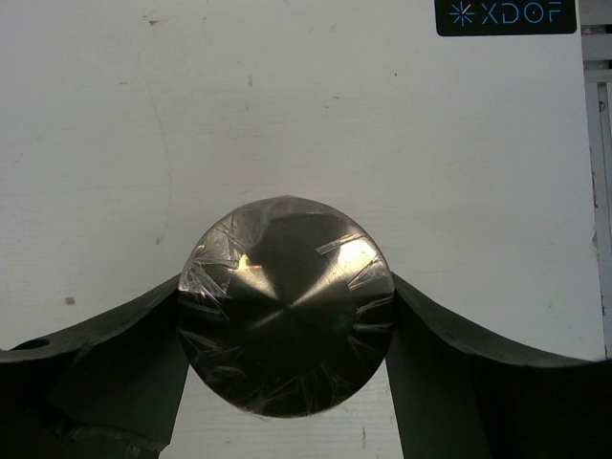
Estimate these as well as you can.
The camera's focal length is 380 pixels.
Input: How wide must the gripper open to fit around the silver lid?
Output: 0.07 m
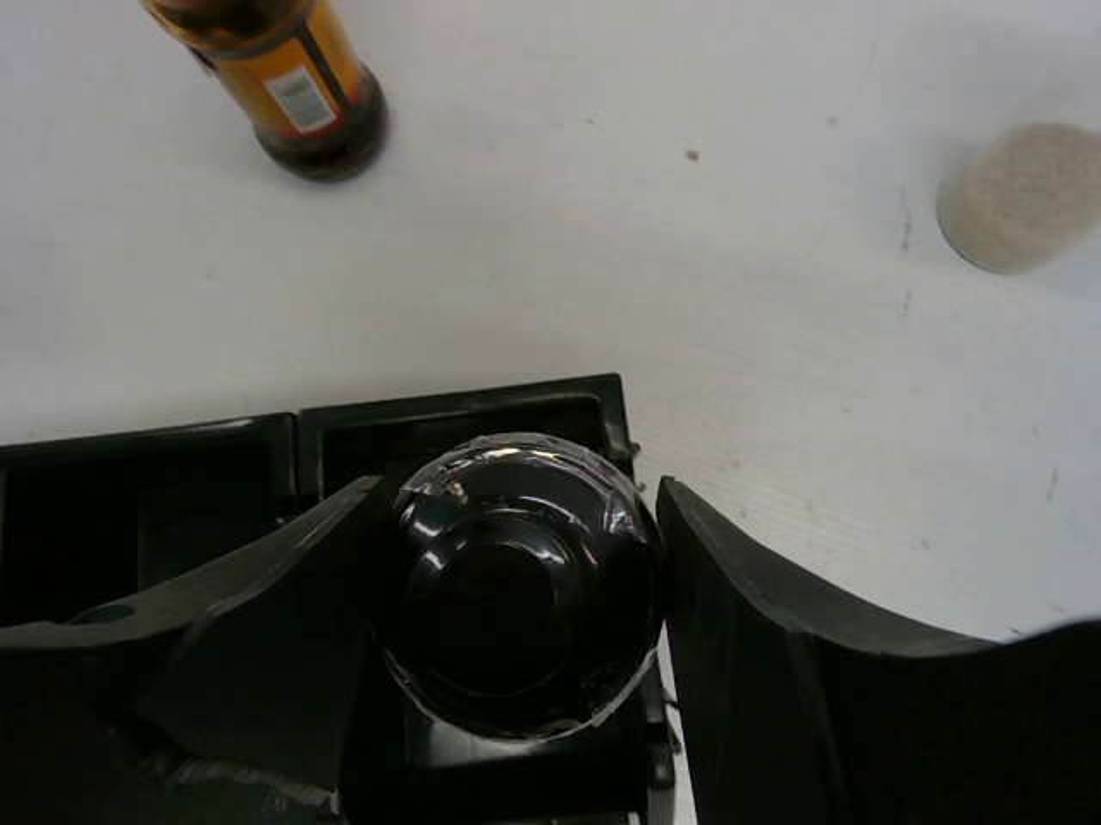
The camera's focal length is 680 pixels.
Input: How wide must the gripper open to fit around the black-capped shaker?
Output: 0.05 m
